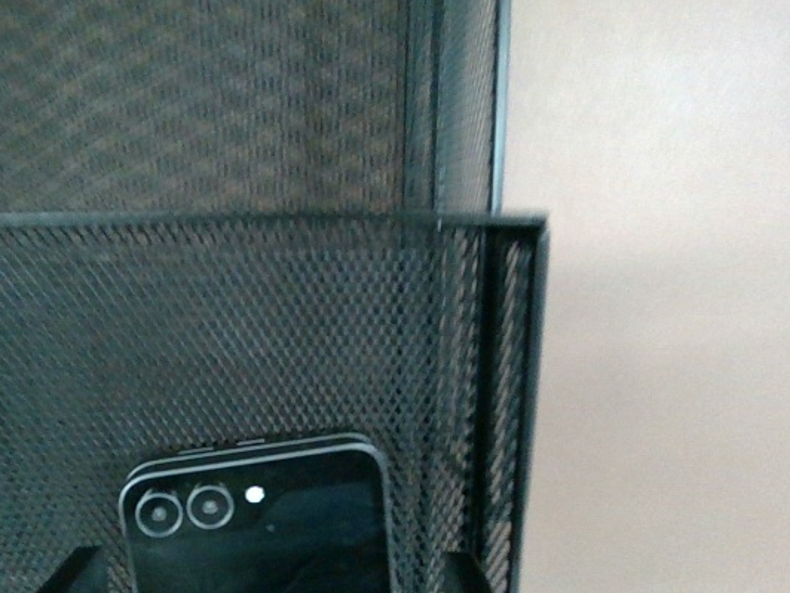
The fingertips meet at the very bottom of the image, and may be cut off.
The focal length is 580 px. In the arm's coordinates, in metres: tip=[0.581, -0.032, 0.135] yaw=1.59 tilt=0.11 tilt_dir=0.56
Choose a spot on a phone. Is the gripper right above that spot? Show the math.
Phone: at (260, 550)
Where the gripper would land: (280, 563)
Gap right in the image ≈ -0.006 m
Gap up in the image ≈ 0.004 m
Image right, in the arm's axes = (cos(yaw), sin(yaw)) = (cos(1.59), sin(1.59)) = (-0.019, 1.000)
Image up, in the arm's axes = (-sin(yaw), cos(yaw)) = (-1.000, -0.019)
Move = gap right * image right + gap up * image up = -0.006 * (-0.019, 1.000) + 0.004 * (-1.000, -0.019) = (-0.004, -0.006) m
Target = tip + move = (0.581, -0.032) + (-0.004, -0.006) = (0.577, -0.038) m
Length of the move = sqrt((-0.004)^2 + (-0.006)^2) = 0.007 m
Lined up (within 0.02 m)? 0.007 < 0.02, so yes
